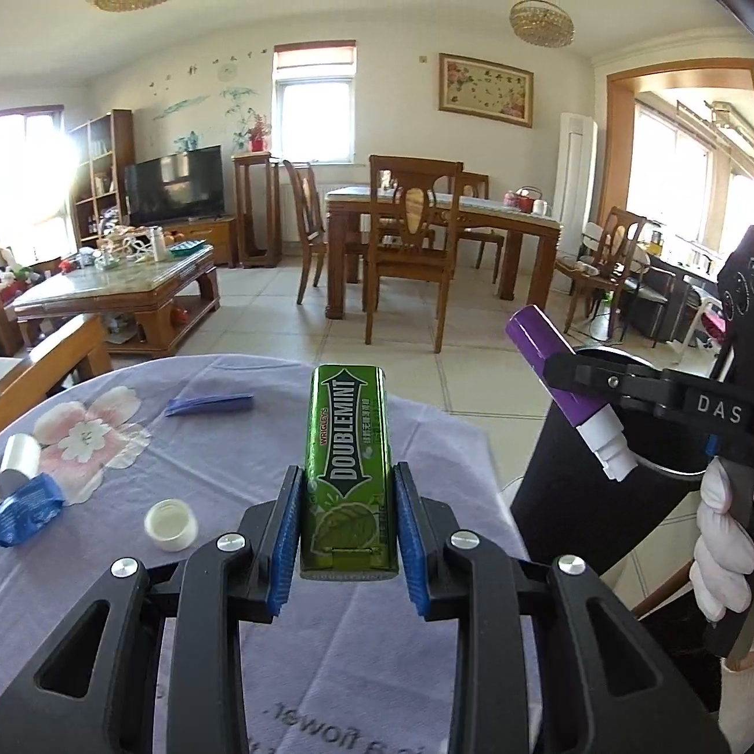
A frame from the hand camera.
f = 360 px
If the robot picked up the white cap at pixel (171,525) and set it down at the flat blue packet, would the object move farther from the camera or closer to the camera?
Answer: Farther
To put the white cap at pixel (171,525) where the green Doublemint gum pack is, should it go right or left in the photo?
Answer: Right
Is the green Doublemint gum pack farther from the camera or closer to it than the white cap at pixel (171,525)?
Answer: Closer
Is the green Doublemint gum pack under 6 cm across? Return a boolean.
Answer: True
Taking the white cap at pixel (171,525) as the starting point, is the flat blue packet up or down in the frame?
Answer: Up
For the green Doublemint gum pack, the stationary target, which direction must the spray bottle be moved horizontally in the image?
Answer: Left
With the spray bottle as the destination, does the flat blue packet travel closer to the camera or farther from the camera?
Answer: Closer
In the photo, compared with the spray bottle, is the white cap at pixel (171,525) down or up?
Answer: Down
